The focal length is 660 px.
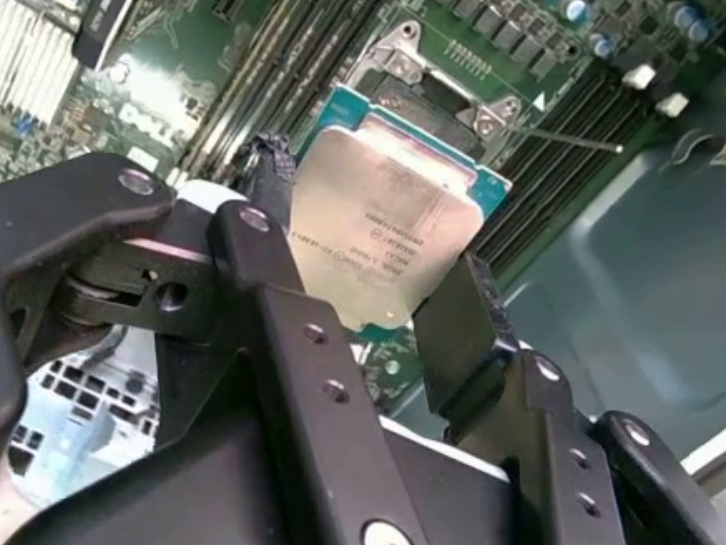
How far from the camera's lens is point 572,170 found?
311 mm

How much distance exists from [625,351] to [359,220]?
15.6 cm

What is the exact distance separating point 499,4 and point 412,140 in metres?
0.155

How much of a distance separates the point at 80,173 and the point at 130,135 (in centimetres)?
20.7

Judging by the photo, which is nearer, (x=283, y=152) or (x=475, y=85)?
(x=283, y=152)

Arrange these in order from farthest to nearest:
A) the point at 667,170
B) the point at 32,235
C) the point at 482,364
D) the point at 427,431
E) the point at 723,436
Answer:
the point at 427,431 > the point at 667,170 > the point at 723,436 > the point at 482,364 > the point at 32,235

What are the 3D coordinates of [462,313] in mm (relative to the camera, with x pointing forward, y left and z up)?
(147, -22, -9)

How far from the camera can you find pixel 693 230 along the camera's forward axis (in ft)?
0.865

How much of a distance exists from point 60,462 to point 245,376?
0.278m

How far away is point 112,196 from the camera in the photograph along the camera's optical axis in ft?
0.324

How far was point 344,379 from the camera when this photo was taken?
84mm

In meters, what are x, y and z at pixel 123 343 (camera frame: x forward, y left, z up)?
(0.369, 0.137, -0.041)

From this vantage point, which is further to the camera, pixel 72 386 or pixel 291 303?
pixel 72 386

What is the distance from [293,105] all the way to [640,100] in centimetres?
15.0

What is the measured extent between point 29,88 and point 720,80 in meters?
0.294

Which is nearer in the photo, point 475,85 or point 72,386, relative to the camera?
point 475,85

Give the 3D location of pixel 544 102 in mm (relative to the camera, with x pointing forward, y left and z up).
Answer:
(294, -79, 74)

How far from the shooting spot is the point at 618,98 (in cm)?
29.4

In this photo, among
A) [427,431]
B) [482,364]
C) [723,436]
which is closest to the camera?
[482,364]

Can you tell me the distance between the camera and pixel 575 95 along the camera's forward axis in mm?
293

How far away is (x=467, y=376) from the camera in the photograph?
13.5cm

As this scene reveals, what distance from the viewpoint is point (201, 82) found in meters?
0.282

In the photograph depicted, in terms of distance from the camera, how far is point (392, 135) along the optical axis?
14.5 centimetres
